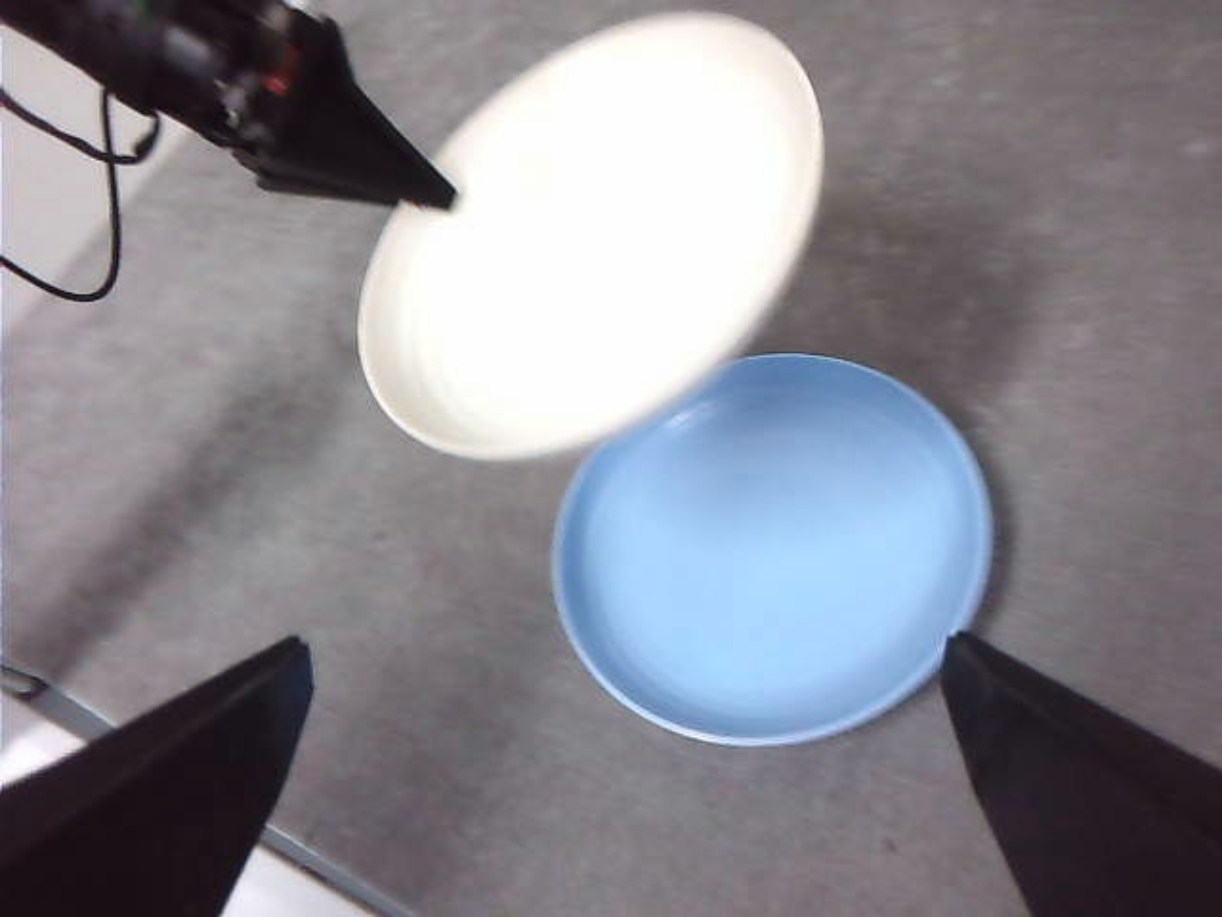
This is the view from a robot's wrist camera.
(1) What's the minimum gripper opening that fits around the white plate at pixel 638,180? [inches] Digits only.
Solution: 8.0
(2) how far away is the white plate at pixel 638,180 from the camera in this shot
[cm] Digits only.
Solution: 36.4
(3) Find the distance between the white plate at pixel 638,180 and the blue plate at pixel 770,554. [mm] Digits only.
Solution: 184
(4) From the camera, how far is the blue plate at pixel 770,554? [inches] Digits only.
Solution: 16.3
